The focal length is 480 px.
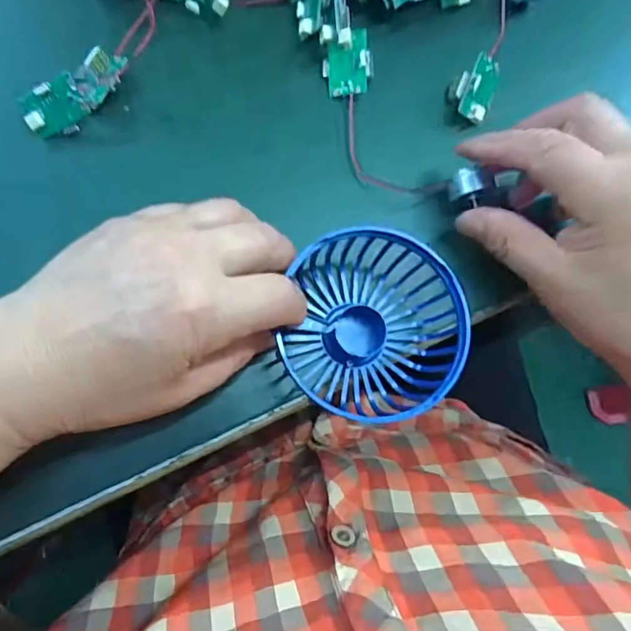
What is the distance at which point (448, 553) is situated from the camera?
0.235 m

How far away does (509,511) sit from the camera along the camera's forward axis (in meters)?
0.262

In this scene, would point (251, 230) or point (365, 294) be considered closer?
point (251, 230)

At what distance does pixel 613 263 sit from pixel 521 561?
0.138m

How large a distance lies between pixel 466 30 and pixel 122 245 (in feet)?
0.808

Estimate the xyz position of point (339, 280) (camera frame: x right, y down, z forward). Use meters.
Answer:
(0.011, -0.017, 0.256)

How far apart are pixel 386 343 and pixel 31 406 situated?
0.168 meters

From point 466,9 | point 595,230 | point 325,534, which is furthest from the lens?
point 466,9

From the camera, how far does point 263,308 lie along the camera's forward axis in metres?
0.183

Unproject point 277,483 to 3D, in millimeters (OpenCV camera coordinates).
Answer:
(-27, 115, 314)

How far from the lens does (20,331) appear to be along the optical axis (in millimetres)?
163

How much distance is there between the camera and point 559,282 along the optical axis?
24.0 centimetres

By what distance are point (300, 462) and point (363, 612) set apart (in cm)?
13.5

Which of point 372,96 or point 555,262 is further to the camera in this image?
point 372,96

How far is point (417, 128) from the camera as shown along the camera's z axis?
307 mm

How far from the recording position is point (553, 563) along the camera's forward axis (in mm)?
222

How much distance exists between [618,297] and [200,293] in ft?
0.600

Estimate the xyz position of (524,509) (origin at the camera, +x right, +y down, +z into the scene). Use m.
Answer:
(0.110, 0.105, 0.263)

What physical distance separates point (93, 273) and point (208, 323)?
0.049 m

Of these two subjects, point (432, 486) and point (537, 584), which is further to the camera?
point (432, 486)

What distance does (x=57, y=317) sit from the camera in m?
0.165

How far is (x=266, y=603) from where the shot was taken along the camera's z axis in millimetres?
219

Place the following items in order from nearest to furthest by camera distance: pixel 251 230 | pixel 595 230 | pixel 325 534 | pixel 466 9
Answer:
pixel 251 230 → pixel 595 230 → pixel 325 534 → pixel 466 9
